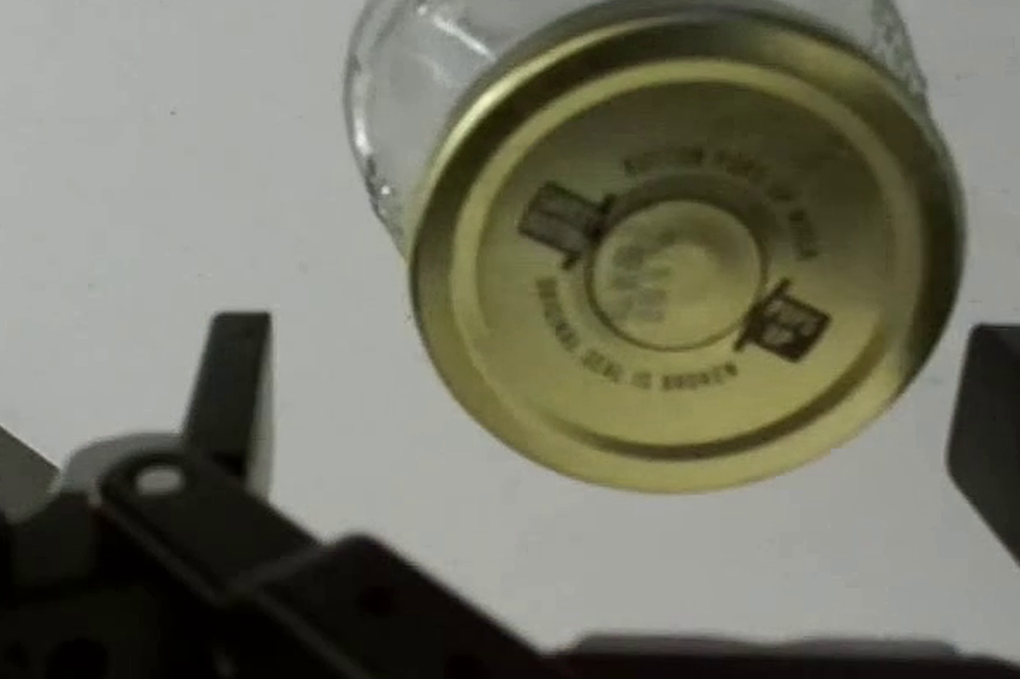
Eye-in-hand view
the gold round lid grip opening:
0.064 m
